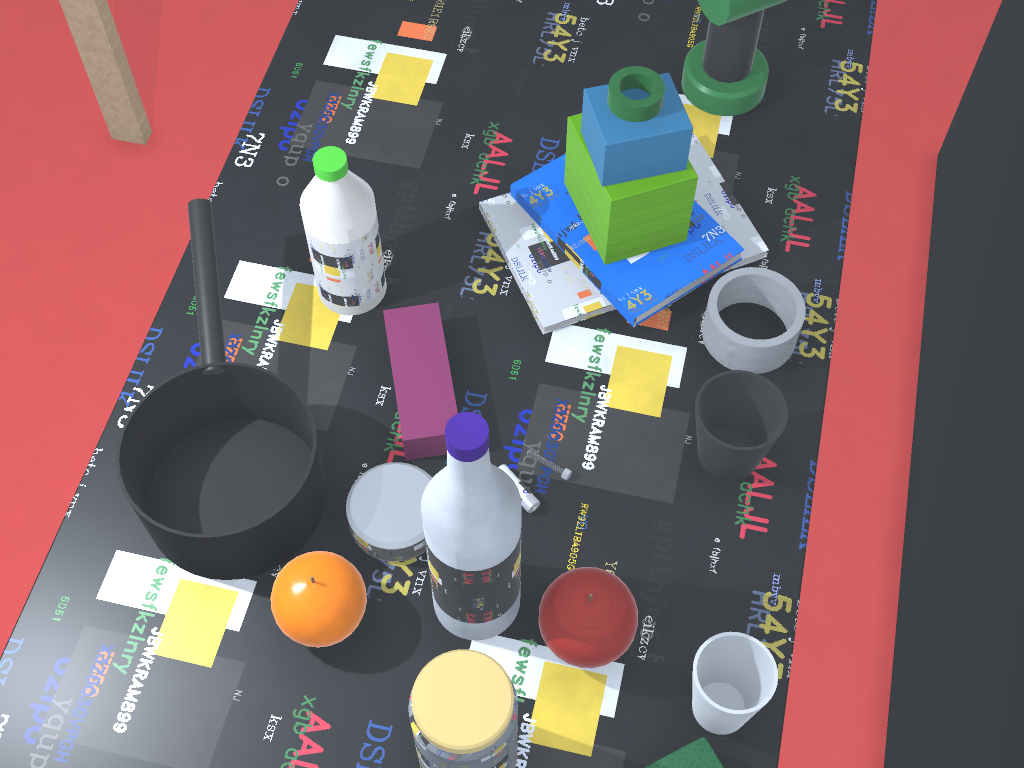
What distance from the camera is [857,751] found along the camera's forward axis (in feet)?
6.603

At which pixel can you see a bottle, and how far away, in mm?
(473, 535), 960 mm

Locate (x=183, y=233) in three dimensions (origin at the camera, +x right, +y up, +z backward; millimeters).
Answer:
(-633, 290, -2529)

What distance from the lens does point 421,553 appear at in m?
1.164

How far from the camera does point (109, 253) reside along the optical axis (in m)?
2.504

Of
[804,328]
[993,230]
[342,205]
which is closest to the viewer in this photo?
[342,205]

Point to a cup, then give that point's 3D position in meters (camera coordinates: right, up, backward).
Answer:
[731, 681], at (0.184, -0.249, -1.098)

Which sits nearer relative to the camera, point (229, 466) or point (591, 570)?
point (591, 570)

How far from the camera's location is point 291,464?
121.1 cm

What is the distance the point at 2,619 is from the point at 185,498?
1.103 metres

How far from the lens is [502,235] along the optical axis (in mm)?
1339

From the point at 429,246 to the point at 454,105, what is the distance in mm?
195

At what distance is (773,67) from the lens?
147.7 cm

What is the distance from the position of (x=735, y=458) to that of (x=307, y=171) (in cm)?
56.3

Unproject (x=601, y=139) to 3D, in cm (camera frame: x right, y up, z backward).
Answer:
(8.1, 22.0, -118.3)

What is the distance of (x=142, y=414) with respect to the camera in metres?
1.149

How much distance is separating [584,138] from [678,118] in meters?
0.102

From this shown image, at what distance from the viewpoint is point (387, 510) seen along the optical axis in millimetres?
1153

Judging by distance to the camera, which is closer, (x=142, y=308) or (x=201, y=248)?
(x=201, y=248)
